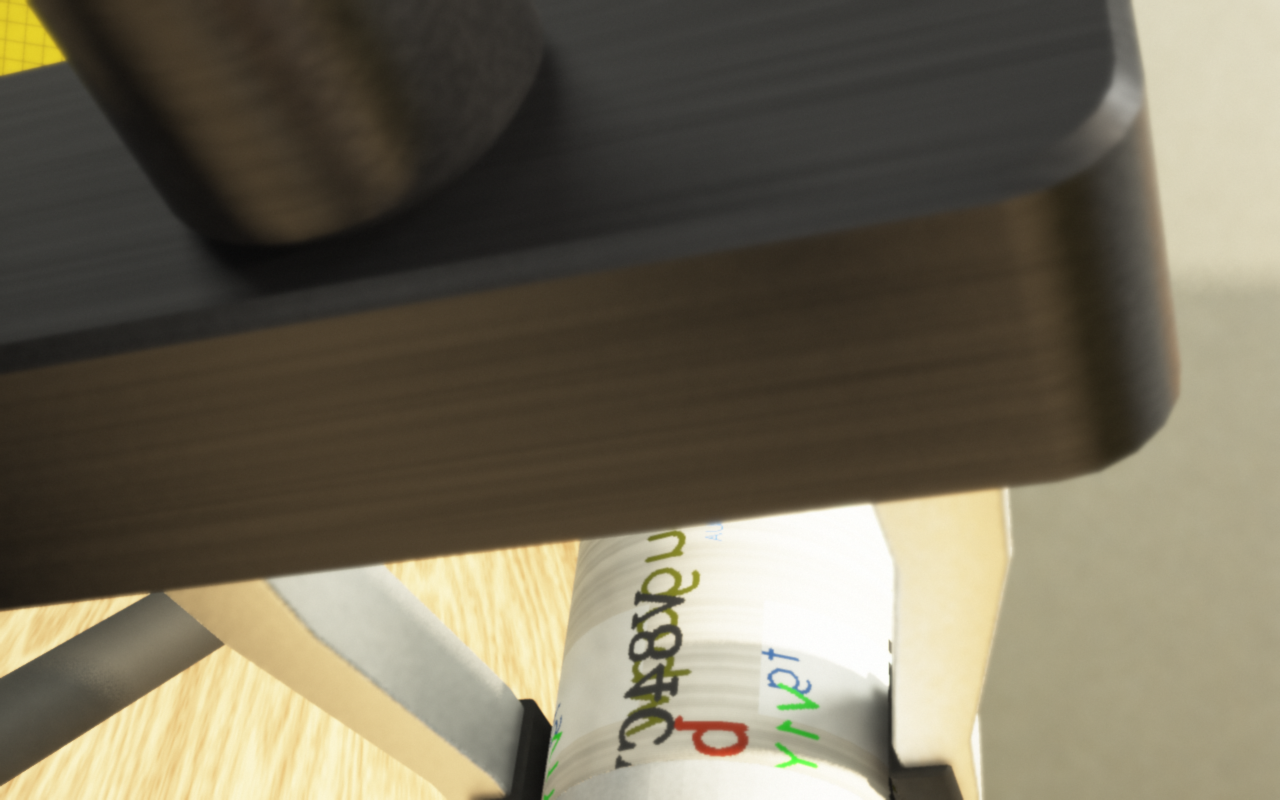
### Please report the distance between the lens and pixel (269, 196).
15.5 centimeters

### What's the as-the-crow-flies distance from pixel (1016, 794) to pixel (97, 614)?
198.4 centimeters

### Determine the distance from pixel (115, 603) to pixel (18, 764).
33.2 centimeters

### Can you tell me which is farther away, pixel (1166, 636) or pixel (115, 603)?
pixel (1166, 636)

